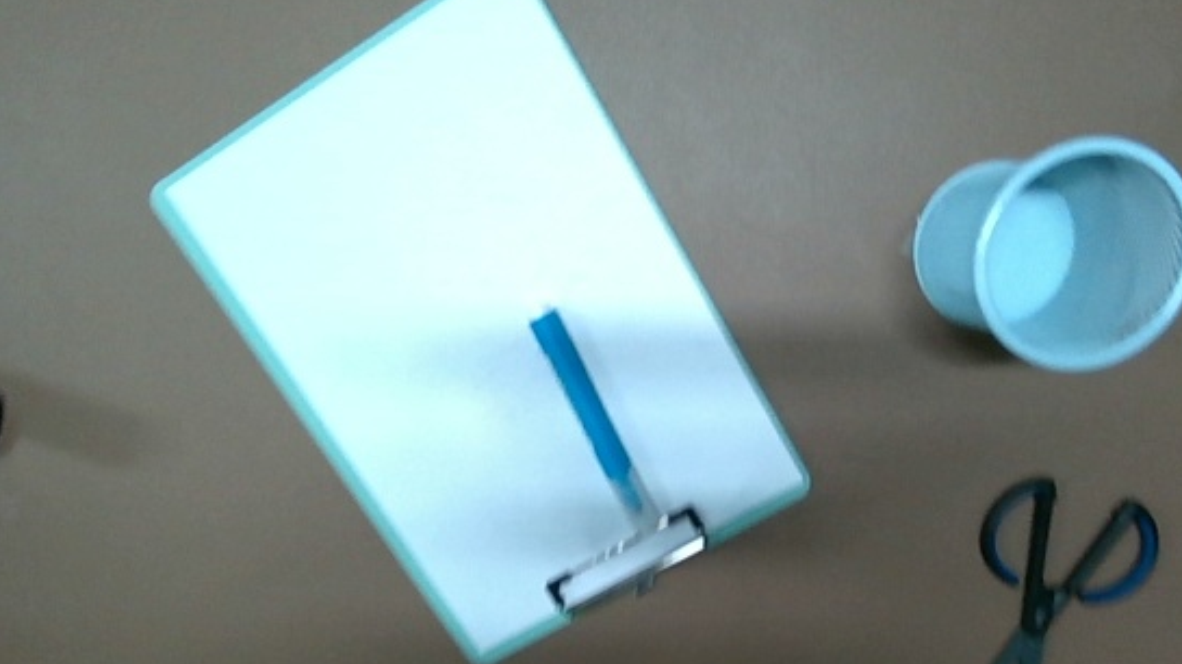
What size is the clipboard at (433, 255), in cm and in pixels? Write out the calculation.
Real size ≈ 28.1 cm
Edges: (328, 70), (602, 550)
Size in the image = √((602 − 328)² + (550 − 70)²) = 553 px
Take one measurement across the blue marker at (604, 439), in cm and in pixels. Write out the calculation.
Real size ≈ 12.4 cm
Edges: (542, 316), (646, 521)
Size in the image = √((646 − 542)² + (521 − 316)²) = 230 px
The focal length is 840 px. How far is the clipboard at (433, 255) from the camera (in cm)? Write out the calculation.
Depth = focal length × real size / size in the image = 840 × 28.1 / 553 = 42.7 cm
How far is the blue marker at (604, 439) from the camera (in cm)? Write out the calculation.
Depth = focal length × real size / size in the image = 840 × 12.4 / 230 = 45.3 cm
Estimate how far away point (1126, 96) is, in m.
0.41
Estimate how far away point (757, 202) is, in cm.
42.3
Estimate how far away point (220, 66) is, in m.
0.41
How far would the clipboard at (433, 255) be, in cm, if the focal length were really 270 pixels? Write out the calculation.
Depth = focal length × real size / size in the image = 270 × 28.1 / 553 = 13.7 cm
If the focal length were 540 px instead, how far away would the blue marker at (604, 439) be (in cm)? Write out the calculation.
Depth = focal length × real size / size in the image = 540 × 12.4 / 230 = 29.1 cm
